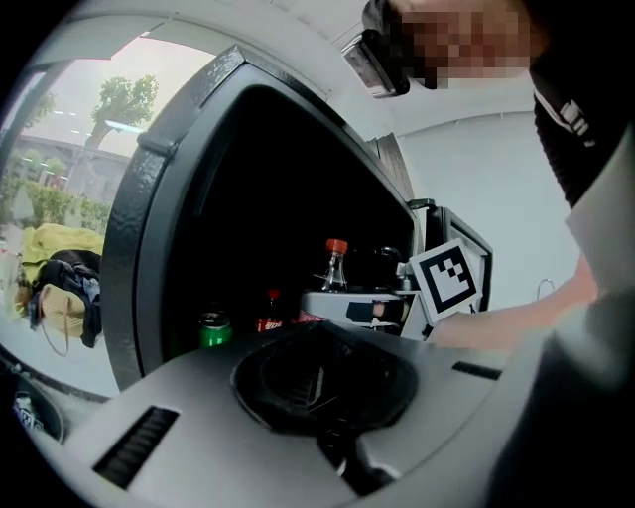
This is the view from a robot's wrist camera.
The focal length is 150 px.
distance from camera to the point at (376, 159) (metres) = 0.158
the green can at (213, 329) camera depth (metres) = 0.174
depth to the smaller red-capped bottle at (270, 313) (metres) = 0.303
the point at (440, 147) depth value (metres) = 1.189
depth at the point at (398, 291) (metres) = 0.151
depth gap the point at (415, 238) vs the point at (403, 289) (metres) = 0.114
